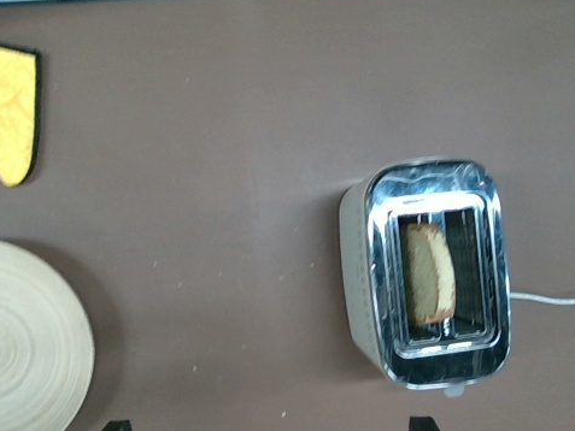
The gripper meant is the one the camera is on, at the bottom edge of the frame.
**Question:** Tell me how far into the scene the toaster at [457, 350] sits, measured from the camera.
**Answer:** approximately 50.3 cm

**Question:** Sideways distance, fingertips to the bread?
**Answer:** 14.0 cm right

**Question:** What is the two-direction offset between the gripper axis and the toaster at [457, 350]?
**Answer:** 18.1 cm right; 8.1 cm down

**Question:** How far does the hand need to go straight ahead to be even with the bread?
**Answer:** approximately 31.2 cm

